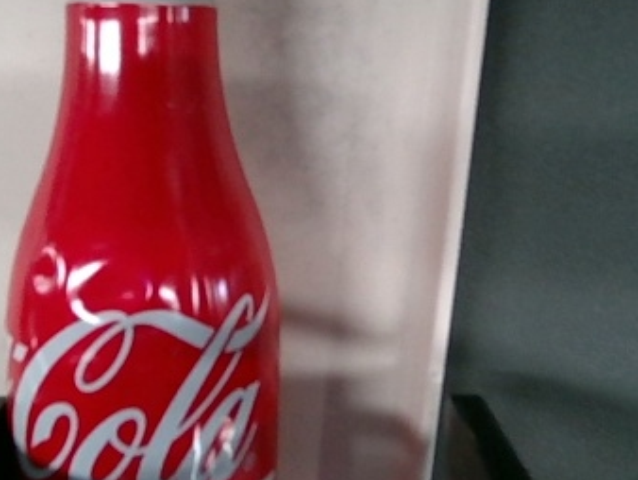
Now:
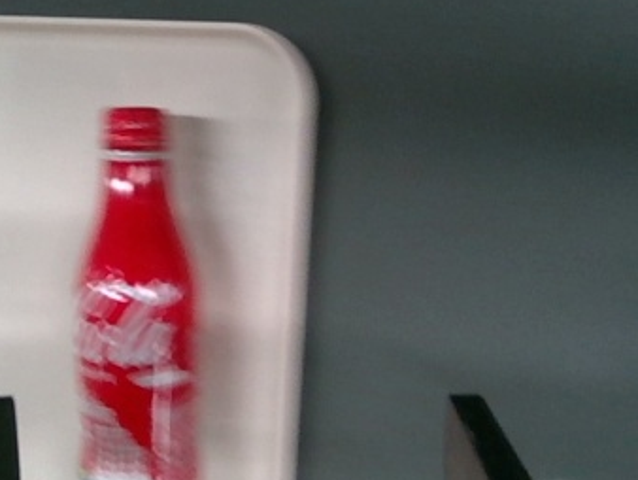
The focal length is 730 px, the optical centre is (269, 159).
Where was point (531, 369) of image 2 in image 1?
out of view
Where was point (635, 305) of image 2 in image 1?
out of view
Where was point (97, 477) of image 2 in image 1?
out of view
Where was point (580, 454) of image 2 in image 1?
out of view
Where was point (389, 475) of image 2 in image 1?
out of view
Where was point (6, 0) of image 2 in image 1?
out of view
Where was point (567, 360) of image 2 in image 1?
out of view
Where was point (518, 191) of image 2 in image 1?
out of view
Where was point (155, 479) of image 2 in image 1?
out of view
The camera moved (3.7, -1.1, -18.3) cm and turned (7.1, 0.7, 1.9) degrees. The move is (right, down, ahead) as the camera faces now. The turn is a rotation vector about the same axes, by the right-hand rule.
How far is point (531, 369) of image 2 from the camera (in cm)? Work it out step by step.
Same point in image 1: out of view, so can't triangulate
Depth ≈ 33.3 cm
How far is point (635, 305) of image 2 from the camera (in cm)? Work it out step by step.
Same point in image 1: out of view, so can't triangulate
Depth ≈ 32.8 cm
